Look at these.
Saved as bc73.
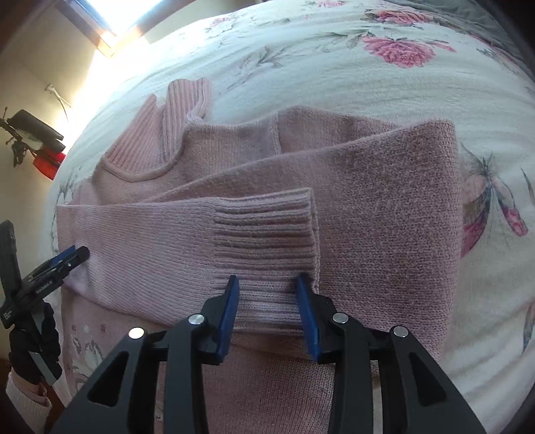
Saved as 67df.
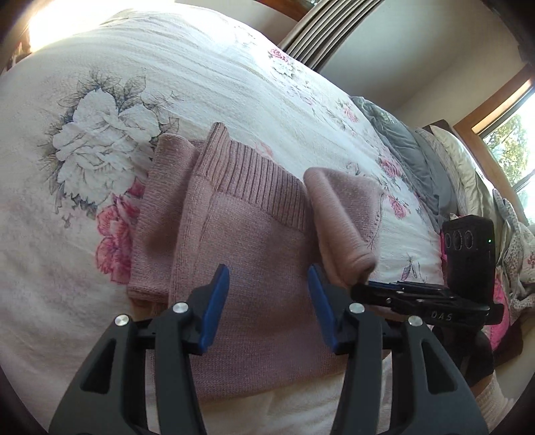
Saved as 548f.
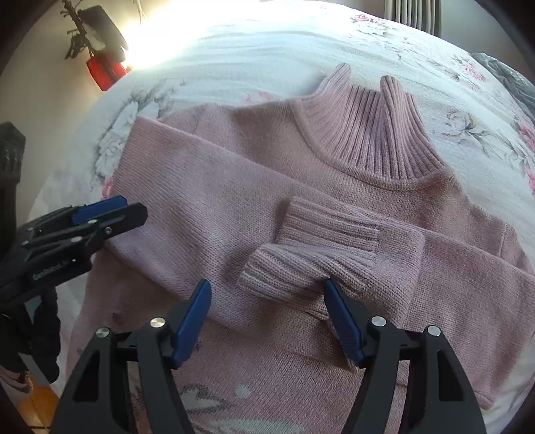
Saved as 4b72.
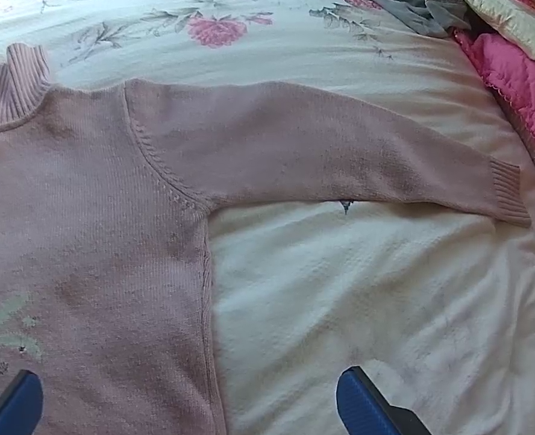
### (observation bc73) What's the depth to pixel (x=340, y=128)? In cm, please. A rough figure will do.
12 cm.

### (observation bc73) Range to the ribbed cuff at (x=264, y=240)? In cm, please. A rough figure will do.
12 cm.

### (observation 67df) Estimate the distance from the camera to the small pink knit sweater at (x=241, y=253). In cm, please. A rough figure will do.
19 cm.

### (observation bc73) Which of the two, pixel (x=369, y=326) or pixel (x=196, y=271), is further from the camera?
Pixel (x=196, y=271).

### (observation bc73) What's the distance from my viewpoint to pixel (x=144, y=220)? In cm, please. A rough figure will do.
17 cm.

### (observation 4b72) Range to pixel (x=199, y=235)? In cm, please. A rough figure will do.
34 cm.

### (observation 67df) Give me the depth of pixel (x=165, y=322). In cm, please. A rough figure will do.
6 cm.

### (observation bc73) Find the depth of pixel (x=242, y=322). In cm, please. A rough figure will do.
12 cm.

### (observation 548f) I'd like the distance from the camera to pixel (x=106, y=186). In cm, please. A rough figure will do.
19 cm.

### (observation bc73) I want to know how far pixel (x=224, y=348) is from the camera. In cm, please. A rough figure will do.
7 cm.

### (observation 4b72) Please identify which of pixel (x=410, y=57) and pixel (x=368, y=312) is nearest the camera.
Pixel (x=368, y=312).

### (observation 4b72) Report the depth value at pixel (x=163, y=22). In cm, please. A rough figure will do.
47 cm.

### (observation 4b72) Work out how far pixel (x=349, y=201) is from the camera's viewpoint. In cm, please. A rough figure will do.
39 cm.

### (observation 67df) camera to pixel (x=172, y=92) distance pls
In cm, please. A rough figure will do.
23 cm.

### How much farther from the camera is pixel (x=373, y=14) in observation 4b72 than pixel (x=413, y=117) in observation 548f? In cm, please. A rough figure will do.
40 cm.

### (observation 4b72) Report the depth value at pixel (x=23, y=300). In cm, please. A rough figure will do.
27 cm.

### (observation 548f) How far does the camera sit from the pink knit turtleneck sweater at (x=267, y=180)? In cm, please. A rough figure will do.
15 cm.

